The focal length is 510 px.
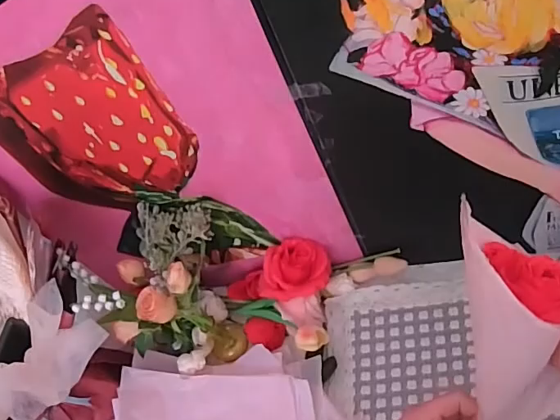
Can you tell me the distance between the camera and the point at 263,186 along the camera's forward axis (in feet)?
1.961

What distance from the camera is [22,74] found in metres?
0.472

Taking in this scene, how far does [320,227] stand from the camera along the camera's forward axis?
2.138ft

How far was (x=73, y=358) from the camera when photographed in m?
0.503

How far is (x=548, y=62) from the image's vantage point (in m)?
0.397

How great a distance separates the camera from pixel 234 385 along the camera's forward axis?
640 mm

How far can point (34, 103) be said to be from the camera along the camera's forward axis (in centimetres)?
50.3

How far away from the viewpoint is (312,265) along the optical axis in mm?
660
